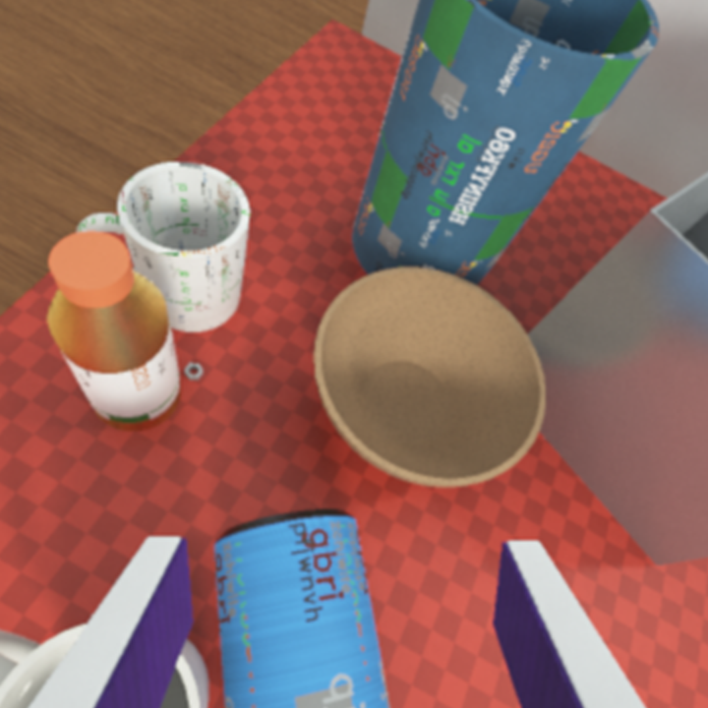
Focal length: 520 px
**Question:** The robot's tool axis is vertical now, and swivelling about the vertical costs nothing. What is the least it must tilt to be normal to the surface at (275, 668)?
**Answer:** 25°

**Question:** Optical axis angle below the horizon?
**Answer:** 59°

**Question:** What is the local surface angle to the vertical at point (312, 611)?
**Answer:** 86°

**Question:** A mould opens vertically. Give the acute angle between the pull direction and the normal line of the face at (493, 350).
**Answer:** 60°

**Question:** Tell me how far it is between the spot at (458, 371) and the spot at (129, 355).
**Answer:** 8.8 in

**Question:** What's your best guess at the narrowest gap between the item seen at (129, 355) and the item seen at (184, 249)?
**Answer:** 0.9 in

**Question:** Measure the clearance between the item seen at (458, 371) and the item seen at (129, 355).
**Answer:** 3.1 in

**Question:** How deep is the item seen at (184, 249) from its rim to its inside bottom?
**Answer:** 3.3 in

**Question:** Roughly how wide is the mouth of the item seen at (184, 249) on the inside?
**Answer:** 2.5 in

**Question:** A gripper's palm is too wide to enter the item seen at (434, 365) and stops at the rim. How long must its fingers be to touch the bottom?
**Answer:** 2.3 in

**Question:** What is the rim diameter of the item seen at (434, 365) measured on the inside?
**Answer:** 5.5 in

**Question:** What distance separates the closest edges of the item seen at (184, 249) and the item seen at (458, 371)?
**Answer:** 2.4 in

